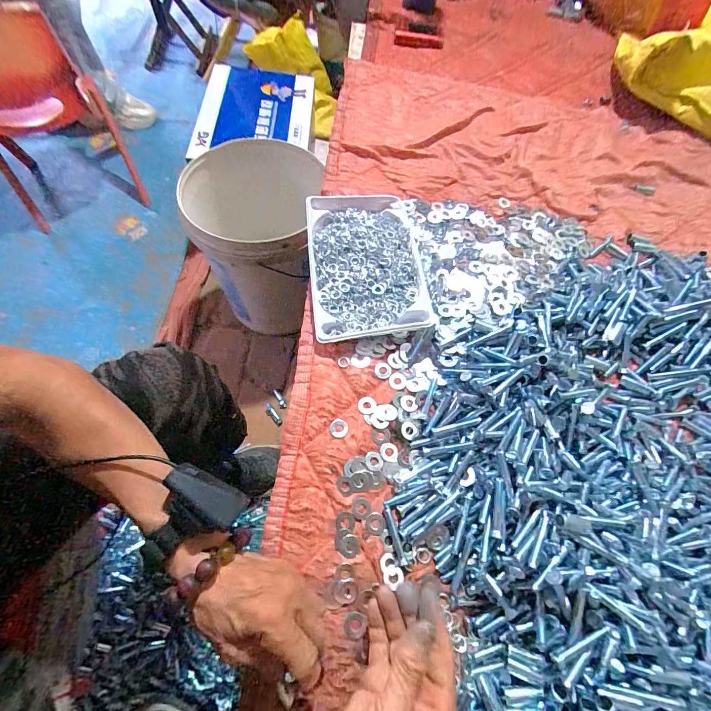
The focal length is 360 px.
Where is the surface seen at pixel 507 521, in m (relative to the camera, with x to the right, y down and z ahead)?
(0.154, 0.169, 0.368)

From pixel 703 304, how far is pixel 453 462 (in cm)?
38.4

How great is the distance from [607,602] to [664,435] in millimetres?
227

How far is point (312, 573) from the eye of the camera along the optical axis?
0.37 metres

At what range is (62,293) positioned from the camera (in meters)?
0.92

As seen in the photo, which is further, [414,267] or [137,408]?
[414,267]

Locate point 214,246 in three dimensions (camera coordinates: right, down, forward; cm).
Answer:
(-25.6, -19.7, 65.6)

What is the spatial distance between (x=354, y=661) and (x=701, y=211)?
2.682 ft

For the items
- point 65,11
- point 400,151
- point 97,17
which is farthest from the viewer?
point 97,17

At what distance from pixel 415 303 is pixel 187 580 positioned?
38.2 centimetres

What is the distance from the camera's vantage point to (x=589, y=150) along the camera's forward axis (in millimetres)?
630

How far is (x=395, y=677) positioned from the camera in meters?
0.26

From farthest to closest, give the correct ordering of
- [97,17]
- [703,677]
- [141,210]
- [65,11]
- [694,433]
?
[97,17], [141,210], [65,11], [694,433], [703,677]

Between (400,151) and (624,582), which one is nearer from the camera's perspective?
(624,582)

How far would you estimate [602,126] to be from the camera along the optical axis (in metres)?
0.65

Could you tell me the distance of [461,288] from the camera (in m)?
0.49

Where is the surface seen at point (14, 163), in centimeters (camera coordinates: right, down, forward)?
(-90.1, -50.7, 95.6)

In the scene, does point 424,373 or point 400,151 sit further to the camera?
point 400,151

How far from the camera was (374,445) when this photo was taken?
42.8 cm

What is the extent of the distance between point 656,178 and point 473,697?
78.3 centimetres

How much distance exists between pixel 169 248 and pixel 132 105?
1.473 feet

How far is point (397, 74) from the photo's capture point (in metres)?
0.63

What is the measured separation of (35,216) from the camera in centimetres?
95.4
